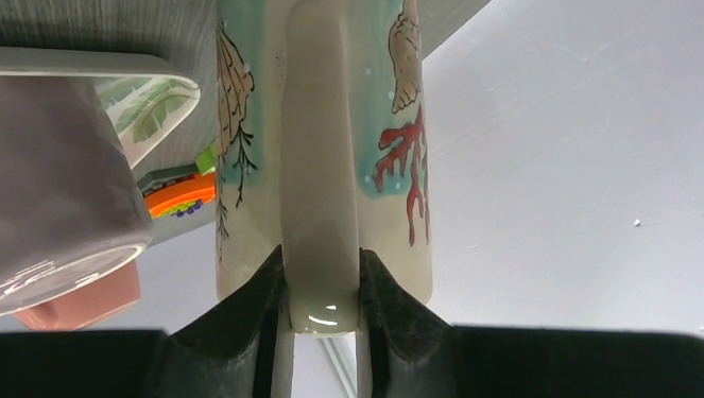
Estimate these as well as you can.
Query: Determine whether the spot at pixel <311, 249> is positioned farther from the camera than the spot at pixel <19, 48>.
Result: no
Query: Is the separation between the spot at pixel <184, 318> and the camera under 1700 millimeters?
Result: yes
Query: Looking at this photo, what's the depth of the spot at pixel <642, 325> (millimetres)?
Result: 440
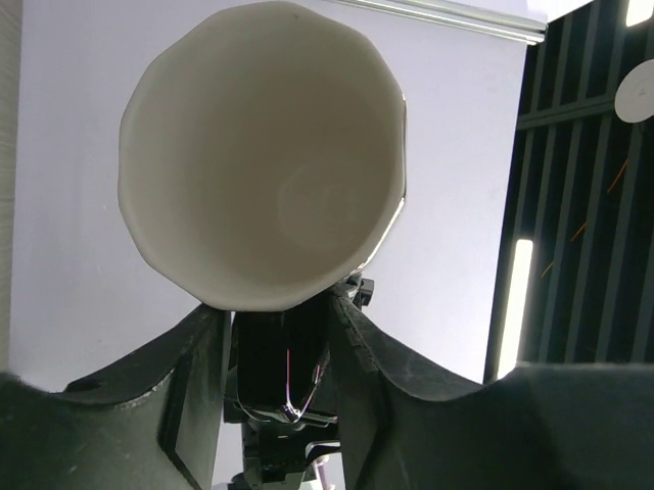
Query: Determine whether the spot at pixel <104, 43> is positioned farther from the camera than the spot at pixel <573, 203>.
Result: no
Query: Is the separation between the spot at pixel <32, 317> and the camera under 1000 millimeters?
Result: yes
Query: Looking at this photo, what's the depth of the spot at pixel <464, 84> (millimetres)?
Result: 893
